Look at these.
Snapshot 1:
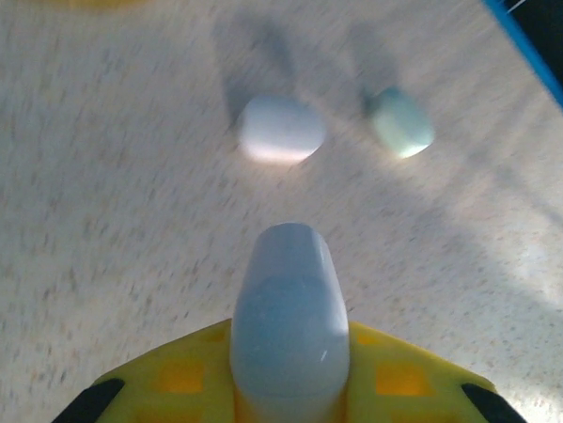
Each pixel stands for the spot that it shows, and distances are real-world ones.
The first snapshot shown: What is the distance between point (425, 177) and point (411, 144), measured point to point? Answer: ~4.1 cm
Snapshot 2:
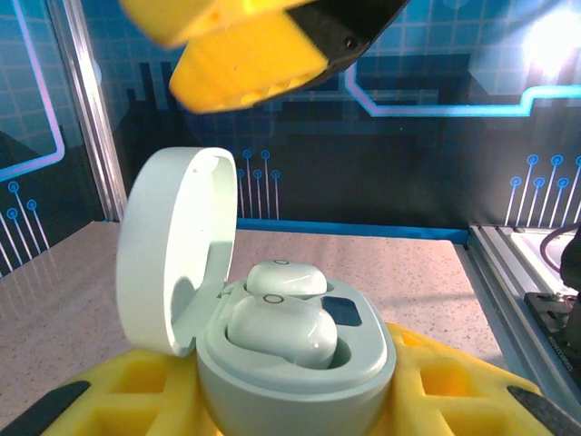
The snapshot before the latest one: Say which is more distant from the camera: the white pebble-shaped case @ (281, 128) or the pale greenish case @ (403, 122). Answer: the pale greenish case
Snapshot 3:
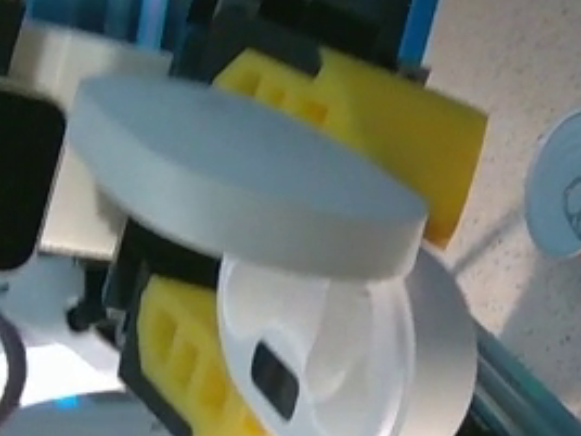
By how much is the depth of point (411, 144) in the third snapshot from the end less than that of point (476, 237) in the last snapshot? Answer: 30.8 cm
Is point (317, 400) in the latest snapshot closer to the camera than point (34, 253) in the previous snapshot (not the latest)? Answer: yes
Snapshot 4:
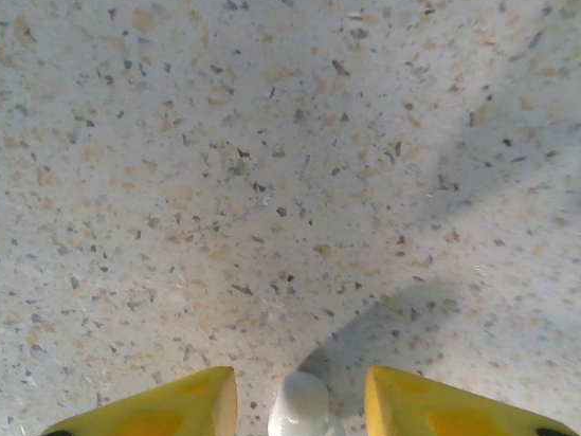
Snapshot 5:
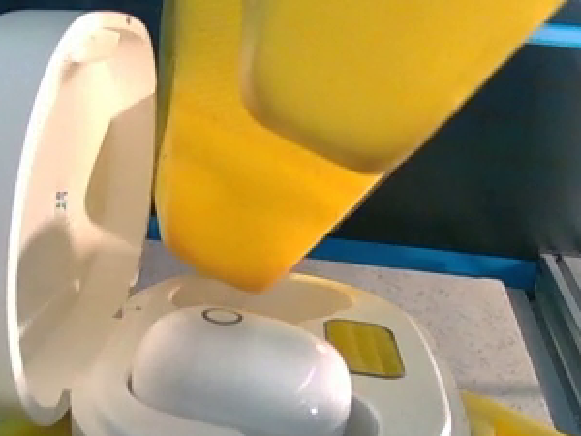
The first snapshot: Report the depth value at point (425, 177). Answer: ~32.4 cm
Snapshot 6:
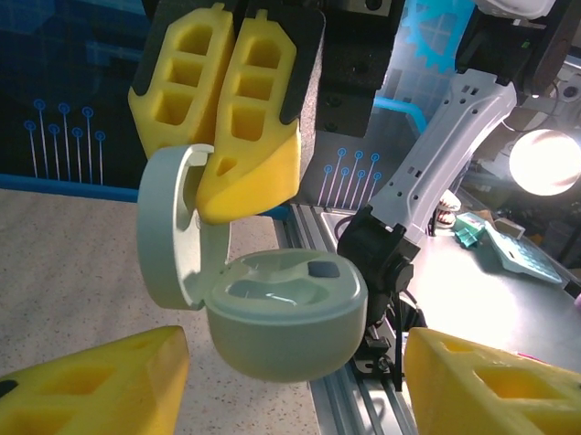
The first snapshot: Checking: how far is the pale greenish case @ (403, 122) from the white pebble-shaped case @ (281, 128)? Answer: ~11.9 cm
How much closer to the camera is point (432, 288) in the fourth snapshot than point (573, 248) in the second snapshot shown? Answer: 22.0 cm
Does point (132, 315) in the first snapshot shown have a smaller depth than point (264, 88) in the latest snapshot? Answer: no
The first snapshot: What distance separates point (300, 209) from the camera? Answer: ~25.4 cm
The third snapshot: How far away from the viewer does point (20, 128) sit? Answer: ~18.9 cm
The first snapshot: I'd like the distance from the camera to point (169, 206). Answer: ~21.4 cm
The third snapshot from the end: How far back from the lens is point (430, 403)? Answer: ~7.0 cm
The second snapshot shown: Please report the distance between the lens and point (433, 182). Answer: ~63.5 cm
